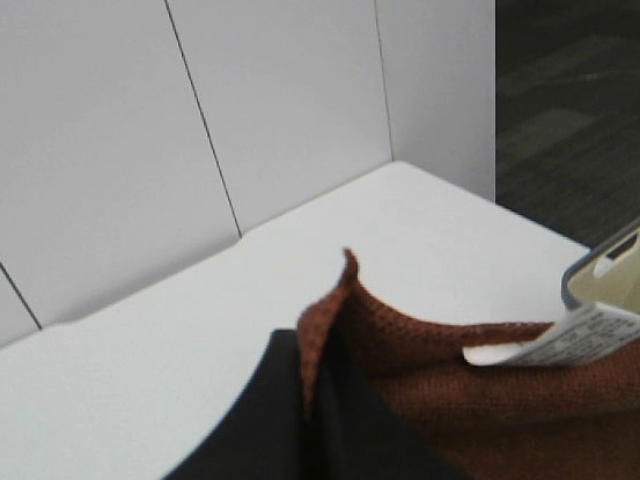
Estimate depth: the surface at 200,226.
109.2 cm
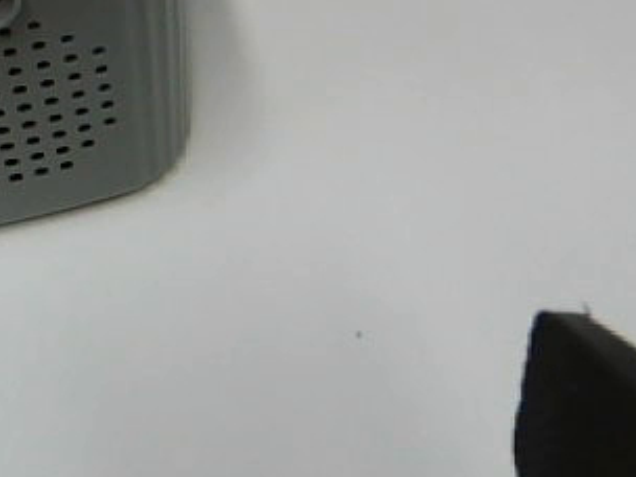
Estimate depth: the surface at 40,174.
41.1 cm
